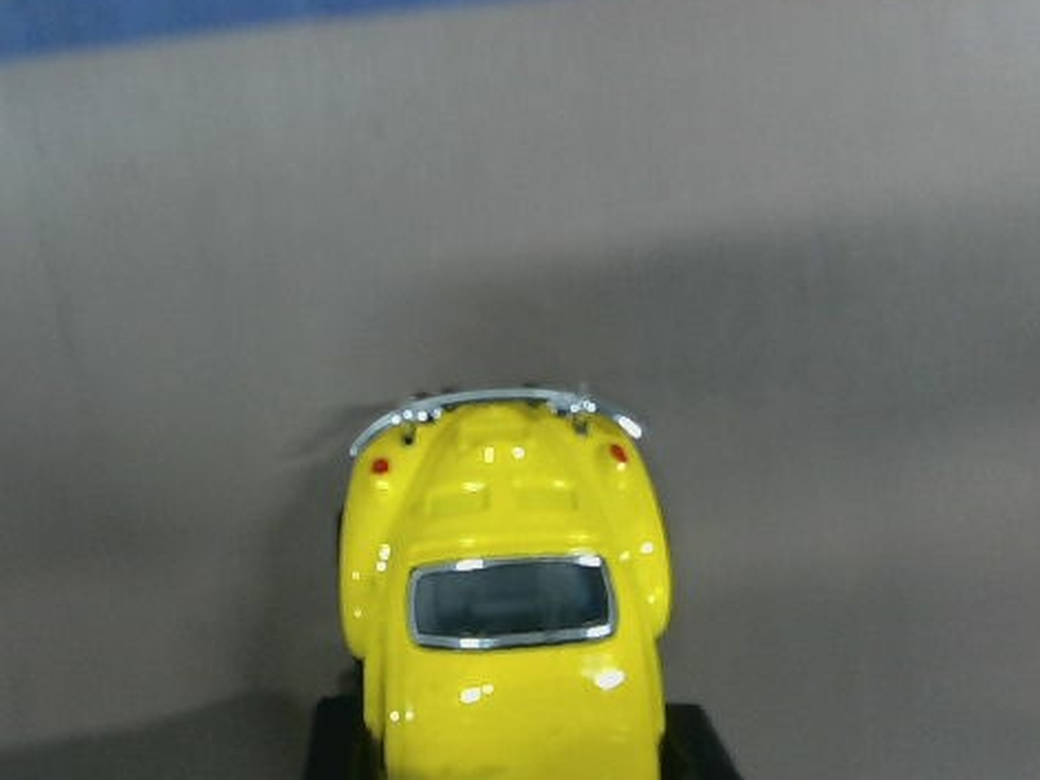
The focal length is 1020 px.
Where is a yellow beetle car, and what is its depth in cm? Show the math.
Location: (503, 547)
Edge pixels: (356, 655), (655, 653)
Size in the image = √((655 − 356)² + (655 − 653)²) = 299 px
Real size ≈ 4.1 cm
Distance = focal length × real size ÷ size in the image = 1020 × 4.1 ÷ 299 = 14.0 cm
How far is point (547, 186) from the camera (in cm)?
15.3
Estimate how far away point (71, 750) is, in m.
0.17
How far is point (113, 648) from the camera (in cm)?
16.3
